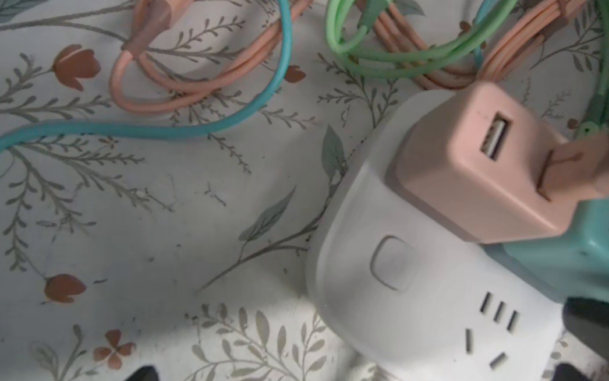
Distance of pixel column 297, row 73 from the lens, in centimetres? 16.9 centimetres.
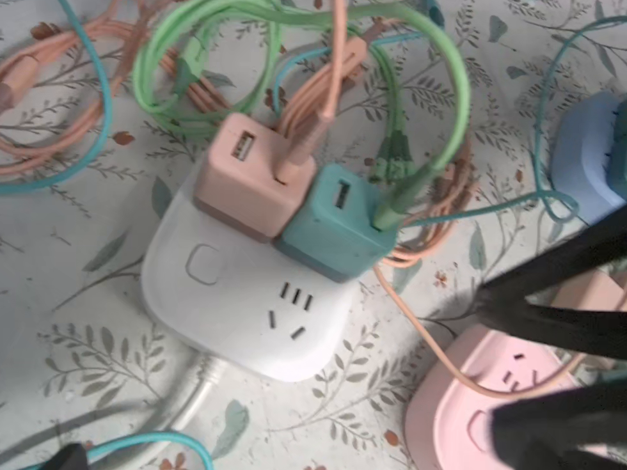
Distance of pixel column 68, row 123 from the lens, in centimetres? 21.6 centimetres.
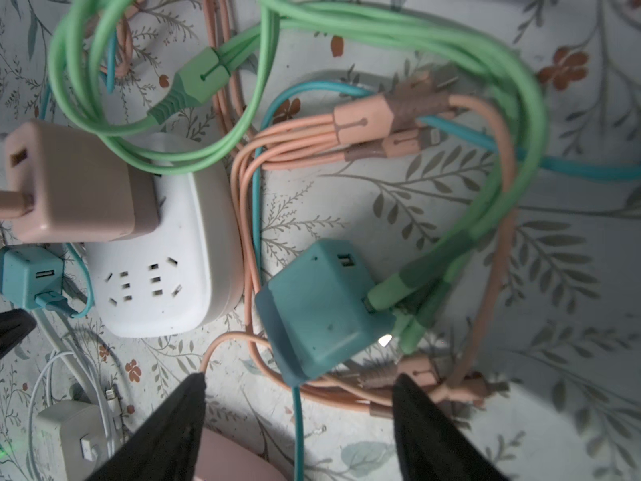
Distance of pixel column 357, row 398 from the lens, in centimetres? 13.1 centimetres.
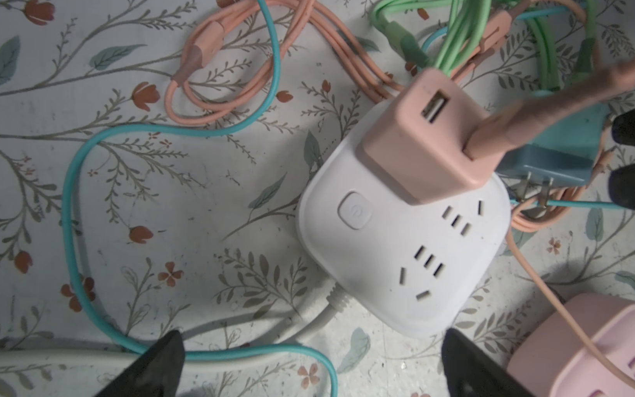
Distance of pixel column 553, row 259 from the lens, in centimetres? 17.9 centimetres.
